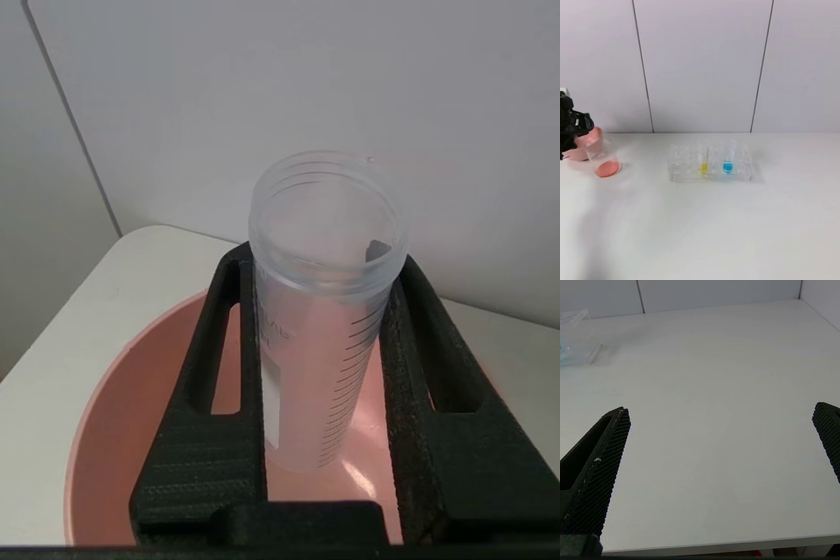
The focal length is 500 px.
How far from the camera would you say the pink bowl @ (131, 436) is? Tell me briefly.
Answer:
193 mm from the camera.
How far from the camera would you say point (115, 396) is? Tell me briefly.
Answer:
186 mm from the camera.
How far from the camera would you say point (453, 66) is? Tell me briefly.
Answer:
193 mm from the camera.
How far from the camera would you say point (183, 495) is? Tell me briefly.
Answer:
67 mm from the camera.
